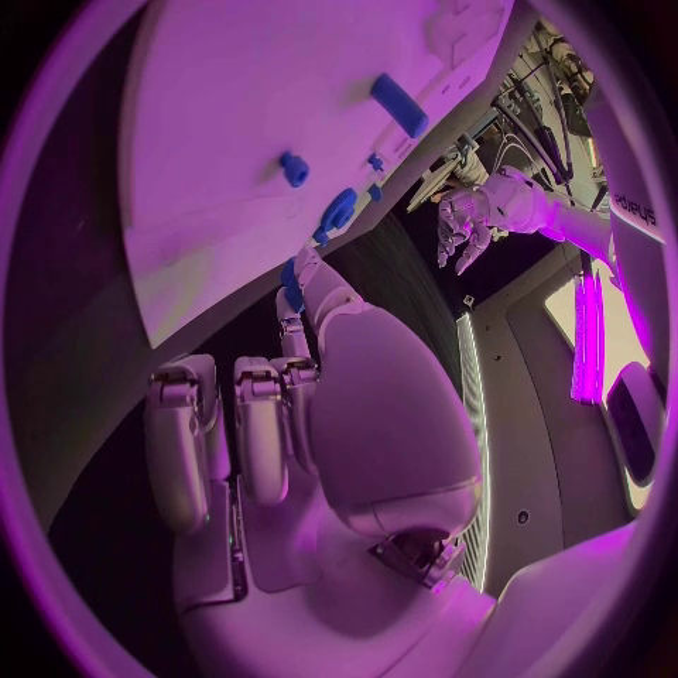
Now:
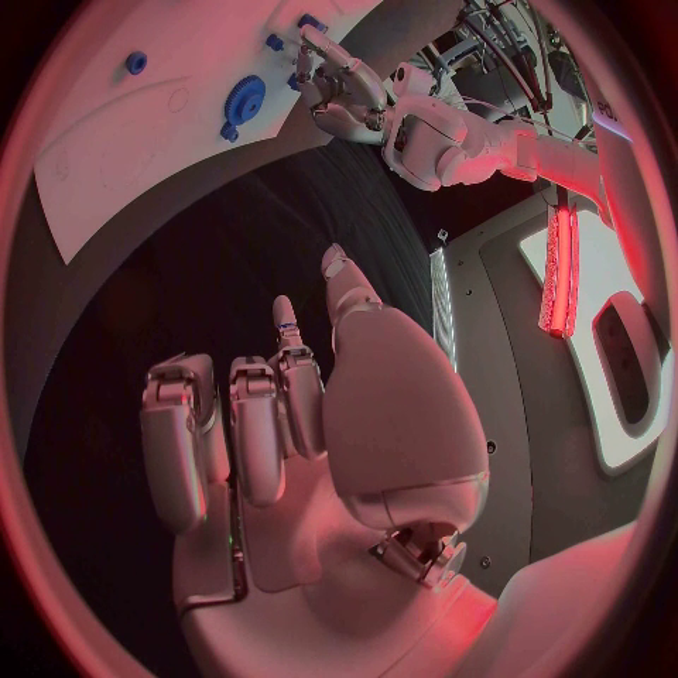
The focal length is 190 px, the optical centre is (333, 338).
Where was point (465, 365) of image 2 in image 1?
[496, 433]
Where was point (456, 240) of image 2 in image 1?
[482, 304]
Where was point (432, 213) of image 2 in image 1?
[459, 281]
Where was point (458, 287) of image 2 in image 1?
[486, 353]
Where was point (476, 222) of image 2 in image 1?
[501, 285]
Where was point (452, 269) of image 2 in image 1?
[480, 334]
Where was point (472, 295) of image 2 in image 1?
[501, 361]
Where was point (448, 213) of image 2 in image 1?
[474, 279]
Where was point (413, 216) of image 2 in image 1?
[440, 285]
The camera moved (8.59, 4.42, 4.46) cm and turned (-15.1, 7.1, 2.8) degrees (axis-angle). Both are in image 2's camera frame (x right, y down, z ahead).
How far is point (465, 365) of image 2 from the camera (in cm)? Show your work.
Same point in image 1: (496, 433)
Lens distortion: too large to triangulate
Estimated depth ~ 144.1 cm
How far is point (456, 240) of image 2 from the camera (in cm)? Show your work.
Same point in image 1: (482, 304)
Lens distortion: too large to triangulate
Estimated depth ~ 245.8 cm
